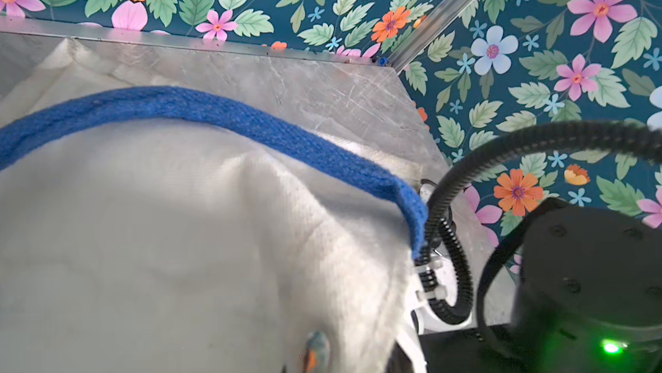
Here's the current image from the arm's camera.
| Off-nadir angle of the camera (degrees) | 48 |
